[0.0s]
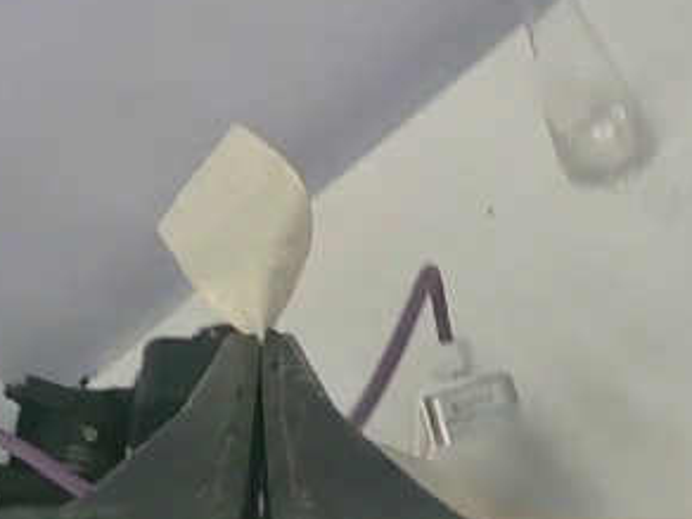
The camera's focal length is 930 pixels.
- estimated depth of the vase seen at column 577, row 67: 64.4 cm
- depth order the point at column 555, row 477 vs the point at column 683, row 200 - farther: the point at column 683, row 200
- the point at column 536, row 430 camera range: 58.2 cm
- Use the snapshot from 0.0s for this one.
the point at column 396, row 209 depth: 77.0 cm
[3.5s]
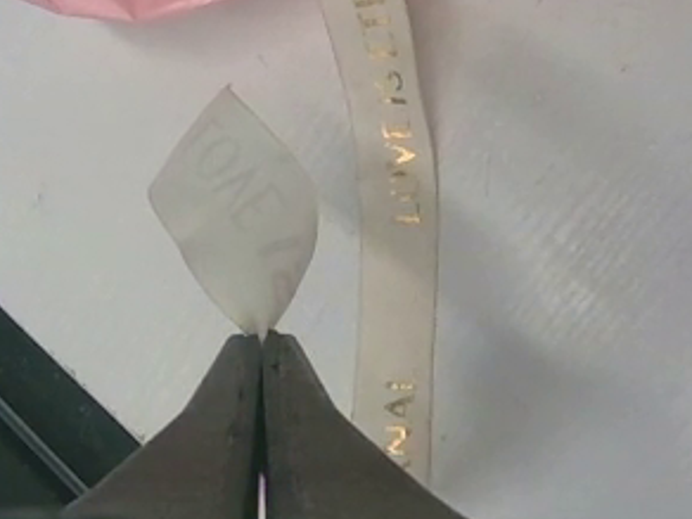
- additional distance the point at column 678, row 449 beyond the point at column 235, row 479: 18.9 cm
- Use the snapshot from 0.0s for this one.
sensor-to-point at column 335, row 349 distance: 69.8 cm
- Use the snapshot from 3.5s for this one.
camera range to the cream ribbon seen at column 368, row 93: 30.2 cm
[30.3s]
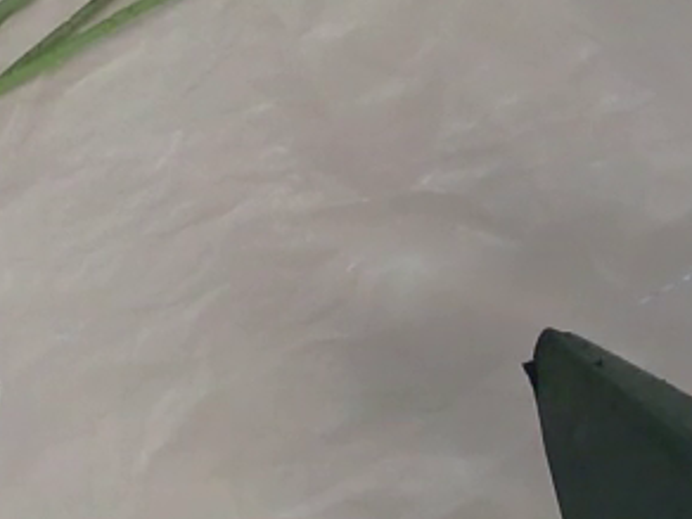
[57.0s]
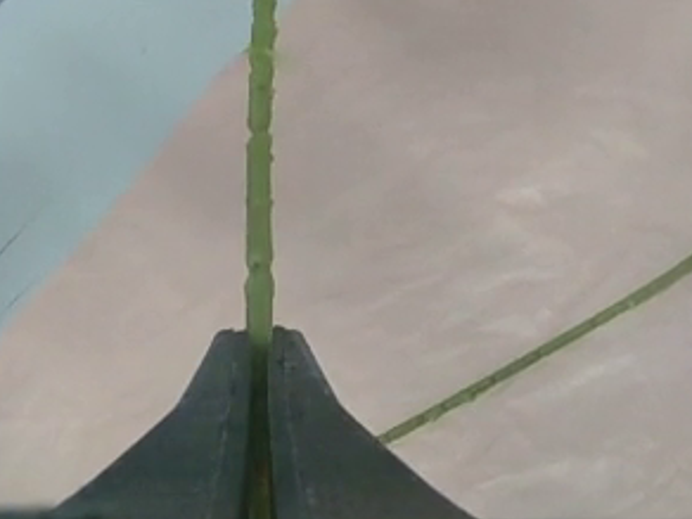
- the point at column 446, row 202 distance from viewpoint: 45.8 cm
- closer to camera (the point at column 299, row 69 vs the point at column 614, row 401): the point at column 614, row 401
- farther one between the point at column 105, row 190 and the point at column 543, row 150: the point at column 105, row 190
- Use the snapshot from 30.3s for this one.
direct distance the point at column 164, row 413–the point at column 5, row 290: 8.3 cm
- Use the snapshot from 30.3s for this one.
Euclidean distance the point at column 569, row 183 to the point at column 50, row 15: 20.9 cm
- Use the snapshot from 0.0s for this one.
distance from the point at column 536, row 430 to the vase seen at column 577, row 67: 24.8 cm
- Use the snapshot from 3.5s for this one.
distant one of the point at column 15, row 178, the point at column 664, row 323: the point at column 15, row 178
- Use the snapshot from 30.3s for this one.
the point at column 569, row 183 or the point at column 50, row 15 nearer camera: the point at column 569, row 183
